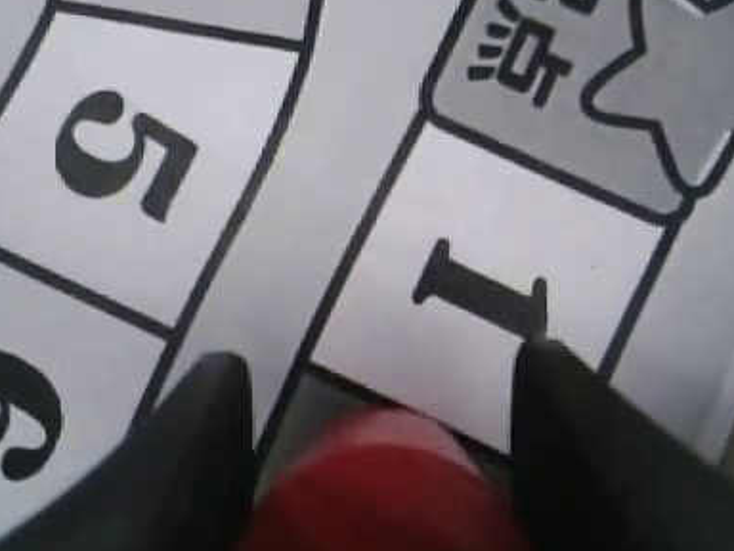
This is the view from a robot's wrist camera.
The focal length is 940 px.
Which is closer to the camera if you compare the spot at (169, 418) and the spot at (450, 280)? spot at (169, 418)
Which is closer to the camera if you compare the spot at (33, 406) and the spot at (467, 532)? spot at (467, 532)
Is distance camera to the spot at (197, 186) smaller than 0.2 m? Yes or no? Yes.
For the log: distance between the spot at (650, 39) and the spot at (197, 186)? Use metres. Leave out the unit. 0.082
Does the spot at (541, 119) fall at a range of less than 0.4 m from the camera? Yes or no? Yes.
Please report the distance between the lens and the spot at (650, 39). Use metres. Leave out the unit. 0.161
